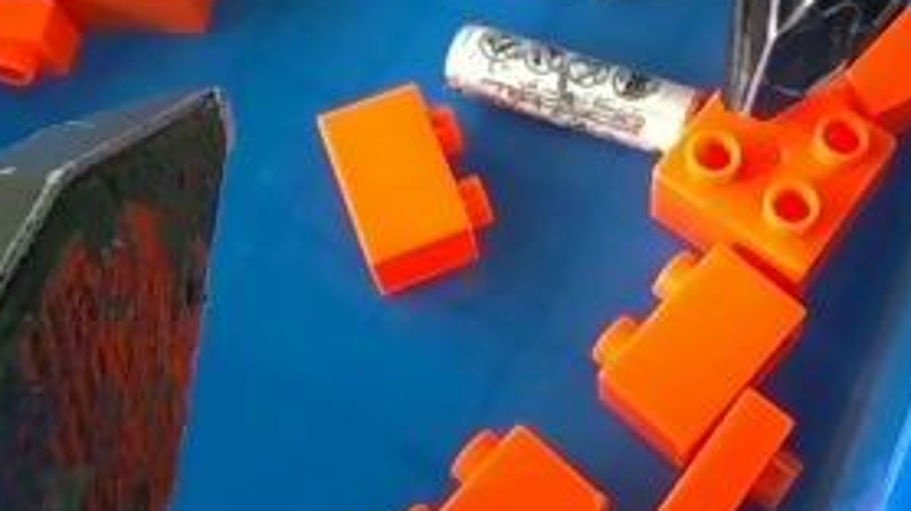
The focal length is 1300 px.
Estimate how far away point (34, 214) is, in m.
0.07
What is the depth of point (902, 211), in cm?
21.9
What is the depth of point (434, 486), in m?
0.20
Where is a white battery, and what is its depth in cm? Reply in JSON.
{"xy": [584, 93], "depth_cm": 22.5}
